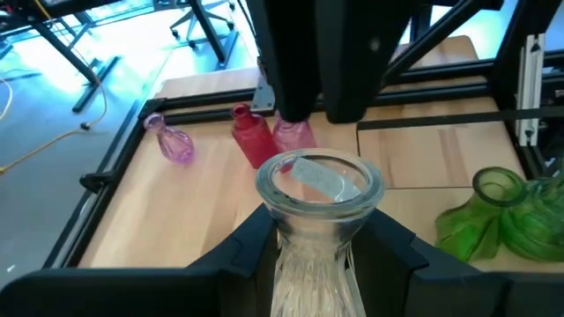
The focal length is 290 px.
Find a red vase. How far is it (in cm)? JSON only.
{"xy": [251, 131], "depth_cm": 45.2}
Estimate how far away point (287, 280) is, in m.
0.09
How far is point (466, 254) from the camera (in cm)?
29.9
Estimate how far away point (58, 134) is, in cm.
232.7
